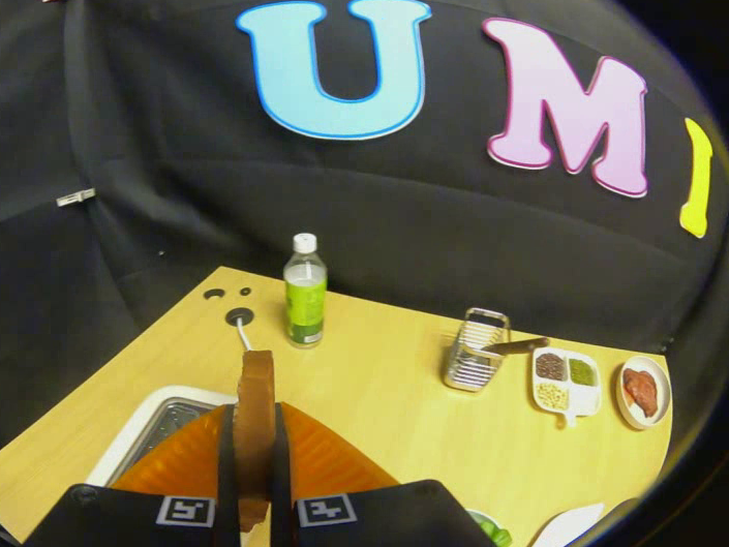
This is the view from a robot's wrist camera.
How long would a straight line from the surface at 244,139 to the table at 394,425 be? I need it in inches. 24.1 inches
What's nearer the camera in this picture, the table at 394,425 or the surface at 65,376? The table at 394,425, by the look of it.
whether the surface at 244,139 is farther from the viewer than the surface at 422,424 Yes.
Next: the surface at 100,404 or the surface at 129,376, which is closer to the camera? The surface at 100,404 is nearer the lens.
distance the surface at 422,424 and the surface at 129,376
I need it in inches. Straight line: 17.6 inches.
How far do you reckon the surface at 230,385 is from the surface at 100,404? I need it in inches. I get 8.1 inches.
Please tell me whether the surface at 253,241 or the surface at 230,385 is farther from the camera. My answer is the surface at 253,241.
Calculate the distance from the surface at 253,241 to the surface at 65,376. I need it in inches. Close to 24.2 inches.
